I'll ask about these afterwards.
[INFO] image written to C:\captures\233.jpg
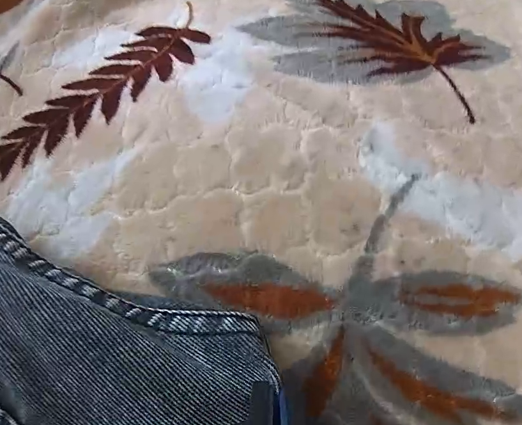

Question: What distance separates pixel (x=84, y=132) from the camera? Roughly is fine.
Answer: Around 195 mm

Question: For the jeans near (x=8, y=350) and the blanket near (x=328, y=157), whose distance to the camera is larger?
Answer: The blanket

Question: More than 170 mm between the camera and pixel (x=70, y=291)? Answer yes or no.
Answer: No

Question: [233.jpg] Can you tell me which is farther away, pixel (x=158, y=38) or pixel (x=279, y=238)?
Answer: Pixel (x=158, y=38)

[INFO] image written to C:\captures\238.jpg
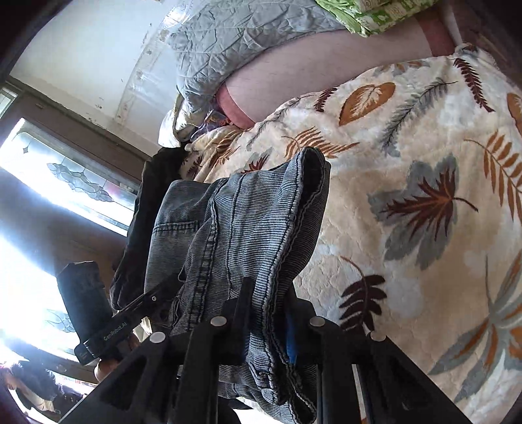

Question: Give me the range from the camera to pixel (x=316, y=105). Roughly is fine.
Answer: Around 403 mm

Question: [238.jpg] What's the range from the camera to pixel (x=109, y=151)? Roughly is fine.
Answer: Around 953 mm

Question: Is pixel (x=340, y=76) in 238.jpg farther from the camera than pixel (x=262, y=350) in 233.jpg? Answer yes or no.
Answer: Yes

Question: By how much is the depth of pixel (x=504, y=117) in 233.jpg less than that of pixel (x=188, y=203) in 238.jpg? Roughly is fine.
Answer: 33 mm

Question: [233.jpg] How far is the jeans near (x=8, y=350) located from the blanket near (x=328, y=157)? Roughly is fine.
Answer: Around 152 mm

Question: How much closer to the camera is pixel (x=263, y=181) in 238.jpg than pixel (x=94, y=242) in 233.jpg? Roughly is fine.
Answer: 24 mm

